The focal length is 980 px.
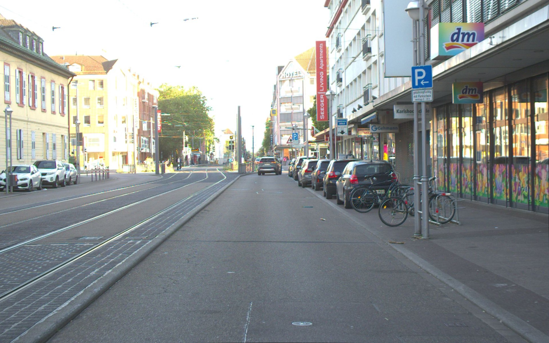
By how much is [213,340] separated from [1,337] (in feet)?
5.78

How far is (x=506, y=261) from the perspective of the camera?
1455cm

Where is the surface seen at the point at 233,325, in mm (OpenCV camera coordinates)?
(-368, 1459, 9151)

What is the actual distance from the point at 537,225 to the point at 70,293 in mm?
12102

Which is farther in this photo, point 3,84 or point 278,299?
point 3,84

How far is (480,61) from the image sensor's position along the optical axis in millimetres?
21707

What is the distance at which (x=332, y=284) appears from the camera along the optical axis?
40.1ft

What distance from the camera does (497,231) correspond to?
19.3m

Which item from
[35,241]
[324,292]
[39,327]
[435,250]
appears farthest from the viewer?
[35,241]

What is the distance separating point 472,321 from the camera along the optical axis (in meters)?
9.59

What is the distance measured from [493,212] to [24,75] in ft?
157

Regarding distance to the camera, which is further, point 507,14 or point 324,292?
point 507,14

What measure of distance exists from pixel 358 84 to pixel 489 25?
43734mm

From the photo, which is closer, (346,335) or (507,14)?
(346,335)

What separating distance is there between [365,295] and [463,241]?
6.88 meters

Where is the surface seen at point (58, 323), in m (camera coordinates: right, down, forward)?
(-1.88, 1.36, 8.62)

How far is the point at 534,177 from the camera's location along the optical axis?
78.2 feet

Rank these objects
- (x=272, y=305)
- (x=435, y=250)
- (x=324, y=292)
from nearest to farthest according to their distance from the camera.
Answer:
(x=272, y=305) → (x=324, y=292) → (x=435, y=250)

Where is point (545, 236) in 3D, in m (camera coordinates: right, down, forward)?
(4.96, 1.23, 17.82)

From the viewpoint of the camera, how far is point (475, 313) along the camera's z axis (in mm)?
10166

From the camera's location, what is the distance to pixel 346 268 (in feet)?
46.1

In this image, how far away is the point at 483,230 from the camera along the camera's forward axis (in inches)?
771

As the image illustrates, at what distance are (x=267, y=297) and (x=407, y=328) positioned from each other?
2.42 metres
